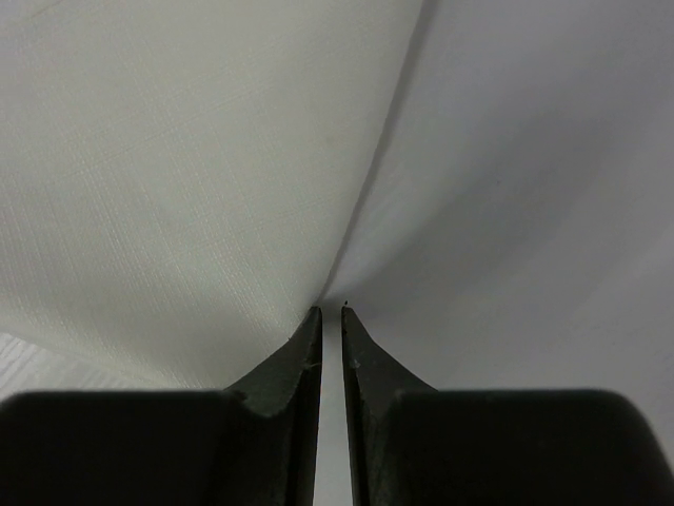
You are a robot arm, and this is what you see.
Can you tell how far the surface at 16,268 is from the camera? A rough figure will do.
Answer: approx. 0.15 metres
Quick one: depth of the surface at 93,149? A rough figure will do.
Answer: approx. 0.14 metres
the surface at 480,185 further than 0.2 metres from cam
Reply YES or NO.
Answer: NO
